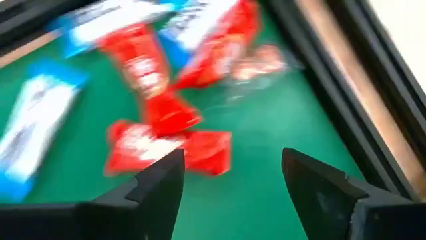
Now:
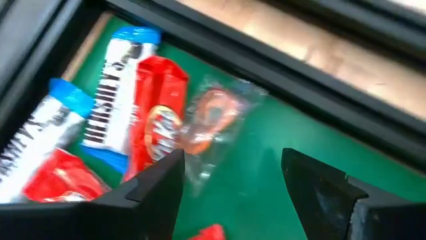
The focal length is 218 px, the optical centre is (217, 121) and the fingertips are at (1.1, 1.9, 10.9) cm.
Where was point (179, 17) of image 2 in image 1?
out of view
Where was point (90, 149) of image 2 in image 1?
[165, 35]
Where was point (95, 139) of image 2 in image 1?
[174, 30]
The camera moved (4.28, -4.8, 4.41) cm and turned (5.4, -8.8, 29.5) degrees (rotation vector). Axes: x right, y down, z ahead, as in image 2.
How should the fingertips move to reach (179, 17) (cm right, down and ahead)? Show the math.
In image 1: out of view, so can't triangulate
Depth ≈ 14.0 cm
Right of the camera = (x − centre x) × depth / focal length = (179 − 217) × 14.0 / 218 = -2.4 cm
Down from the camera = (y − centre y) × depth / focal length = (17 − 121) × 14.0 / 218 = -6.7 cm
From the fingertips = (right, down, depth) − fingertips = (-2.4, -6.7, 14.0) − (1.1, 1.9, 10.9) = (-3.5, -8.6, 3.1) cm
If I closed now, would that point be between the fingertips? no
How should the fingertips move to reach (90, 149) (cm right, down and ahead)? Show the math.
In image 1: (165, 35)
Lens distortion: small
Corrected for the turn = (165, 35) rotated by (-5.4, 8.8, -29.5) degrees = (171, 86)
Disparity in x = 171 − 90 = 81 px
Pixels from centre = 171 − 217 = -46 px
Depth = (focal length × move right − pixels from centre × move ahead) / disparity = (218 × 4.28 − (-46) × 4.41) / 81 = (933.04 − (-202.86)) / 81 = 1135.9 / 81 = 14.0 cm
Right of the camera = (x − centre x) × depth / focal length = (90 − 217) × 14.0 / 218 = -8.2 cm
Down from the camera = (y − centre y) × depth / focal length = (149 − 121) × 14.0 / 218 = 1.8 cm
From the fingertips = (right, down, depth) − fingertips = (-8.2, 1.8, 14.0) − (1.1, 1.9, 10.9) = (-9.3, -0.1, 3.1) cm
If I closed now, would that point be between the fingertips? no
